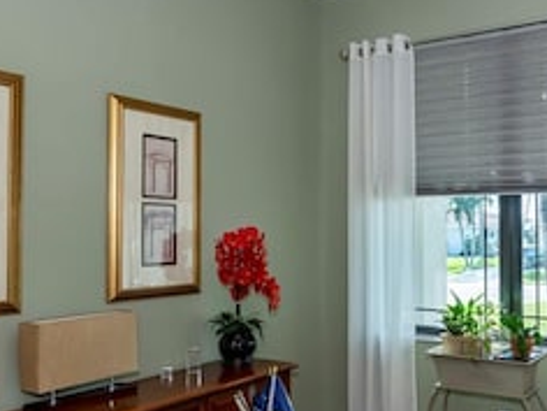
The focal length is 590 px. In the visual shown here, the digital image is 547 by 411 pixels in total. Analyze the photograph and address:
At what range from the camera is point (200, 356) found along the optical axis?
11.1 feet

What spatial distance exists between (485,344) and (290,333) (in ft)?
4.43

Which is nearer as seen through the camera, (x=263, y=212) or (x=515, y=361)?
(x=515, y=361)

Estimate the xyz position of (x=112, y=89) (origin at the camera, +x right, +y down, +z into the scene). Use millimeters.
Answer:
(-681, -519, 3169)

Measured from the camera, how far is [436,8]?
359cm

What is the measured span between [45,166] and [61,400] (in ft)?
3.24

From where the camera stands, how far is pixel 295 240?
3.95 m

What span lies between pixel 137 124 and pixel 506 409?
97.1 inches

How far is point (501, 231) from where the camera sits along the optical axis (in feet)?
10.8

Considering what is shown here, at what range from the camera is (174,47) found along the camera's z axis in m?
3.43

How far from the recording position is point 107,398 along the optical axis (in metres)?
2.75

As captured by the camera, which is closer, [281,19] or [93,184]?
[93,184]

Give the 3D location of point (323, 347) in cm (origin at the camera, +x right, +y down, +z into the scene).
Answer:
(36, 96, 402)

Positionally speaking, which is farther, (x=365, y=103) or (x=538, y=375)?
(x=365, y=103)

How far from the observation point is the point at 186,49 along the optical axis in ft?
11.4

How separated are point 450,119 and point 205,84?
139cm

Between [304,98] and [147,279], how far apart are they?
1.59 metres

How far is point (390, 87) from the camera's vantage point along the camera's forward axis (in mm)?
3679

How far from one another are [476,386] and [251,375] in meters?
1.15

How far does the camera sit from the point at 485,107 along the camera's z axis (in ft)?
10.9

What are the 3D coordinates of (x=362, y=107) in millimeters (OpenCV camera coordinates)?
(587, -603, 3791)
